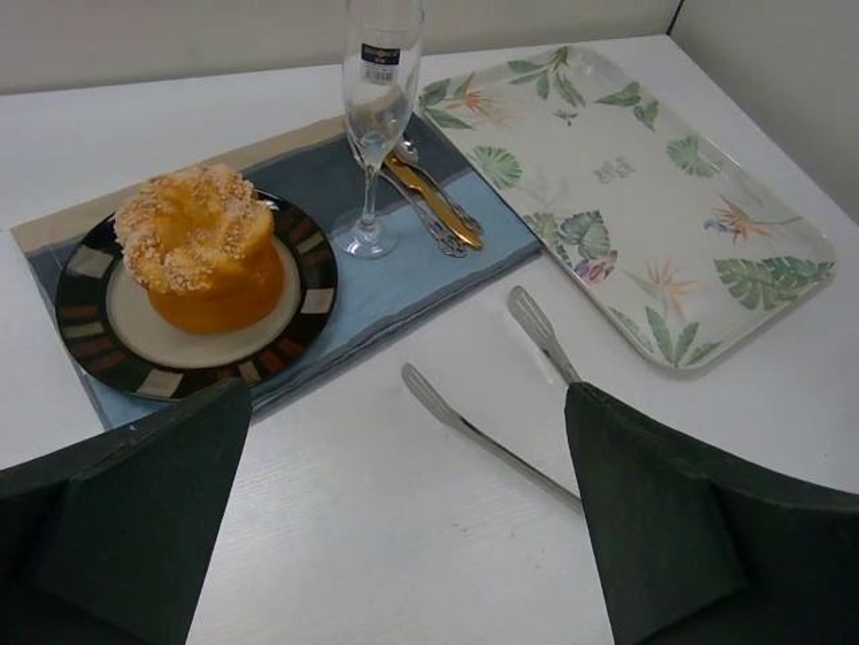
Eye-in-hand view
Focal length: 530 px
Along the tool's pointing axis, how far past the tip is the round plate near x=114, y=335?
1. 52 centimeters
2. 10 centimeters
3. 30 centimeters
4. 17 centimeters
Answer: 4
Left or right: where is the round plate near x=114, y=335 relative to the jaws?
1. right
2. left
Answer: 2
